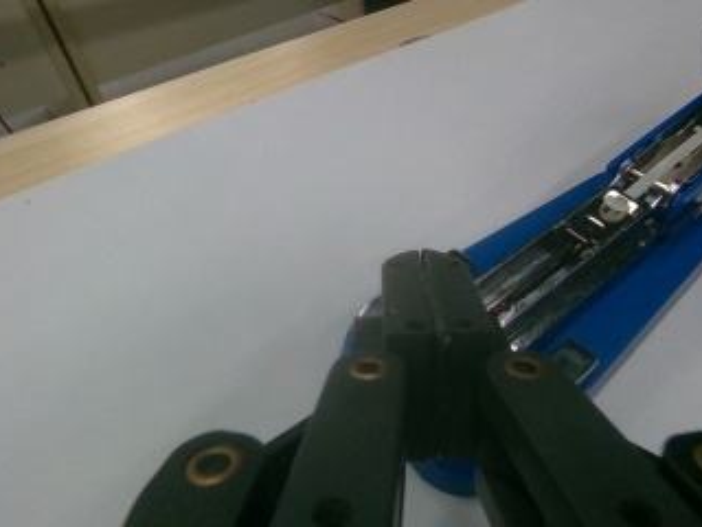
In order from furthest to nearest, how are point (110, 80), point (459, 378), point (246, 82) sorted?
point (110, 80) > point (246, 82) > point (459, 378)

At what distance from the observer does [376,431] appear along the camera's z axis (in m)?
0.059

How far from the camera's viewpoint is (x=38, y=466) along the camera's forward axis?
0.125 metres

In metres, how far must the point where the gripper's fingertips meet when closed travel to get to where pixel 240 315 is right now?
0.066

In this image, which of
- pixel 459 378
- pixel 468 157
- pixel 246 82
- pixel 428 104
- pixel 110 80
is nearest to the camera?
pixel 459 378

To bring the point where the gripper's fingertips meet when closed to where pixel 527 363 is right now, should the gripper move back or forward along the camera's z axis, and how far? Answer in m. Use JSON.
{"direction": "back", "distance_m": 0.041}

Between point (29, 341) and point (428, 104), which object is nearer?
point (29, 341)

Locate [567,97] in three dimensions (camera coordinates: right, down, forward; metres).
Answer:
(0.111, -0.085, 0.239)

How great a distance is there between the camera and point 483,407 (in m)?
0.071

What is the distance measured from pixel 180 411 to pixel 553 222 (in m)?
0.117

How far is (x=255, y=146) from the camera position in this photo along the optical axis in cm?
22.1

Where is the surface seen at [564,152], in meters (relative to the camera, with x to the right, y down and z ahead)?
(0.095, -0.049, 0.206)

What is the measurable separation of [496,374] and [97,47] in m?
1.385

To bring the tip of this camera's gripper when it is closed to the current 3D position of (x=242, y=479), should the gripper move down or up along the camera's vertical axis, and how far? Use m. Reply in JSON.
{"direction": "down", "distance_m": 0.017}

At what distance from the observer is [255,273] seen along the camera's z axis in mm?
167

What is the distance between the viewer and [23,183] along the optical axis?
0.813 ft

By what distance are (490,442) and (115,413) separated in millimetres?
107

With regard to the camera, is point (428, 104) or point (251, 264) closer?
point (251, 264)

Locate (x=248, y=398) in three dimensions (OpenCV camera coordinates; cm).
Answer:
(-2.8, 3.8, 13.5)

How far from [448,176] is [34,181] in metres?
0.209

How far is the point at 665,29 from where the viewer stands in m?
0.289

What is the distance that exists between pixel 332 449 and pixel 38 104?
1.384 meters

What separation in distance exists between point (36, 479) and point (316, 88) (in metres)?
0.208

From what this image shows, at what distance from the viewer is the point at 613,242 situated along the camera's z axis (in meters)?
0.132

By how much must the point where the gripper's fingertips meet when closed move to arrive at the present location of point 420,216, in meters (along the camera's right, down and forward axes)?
(0.012, -0.026, 0.070)

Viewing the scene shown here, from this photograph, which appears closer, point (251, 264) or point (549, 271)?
point (549, 271)

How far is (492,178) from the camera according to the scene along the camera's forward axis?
196 millimetres
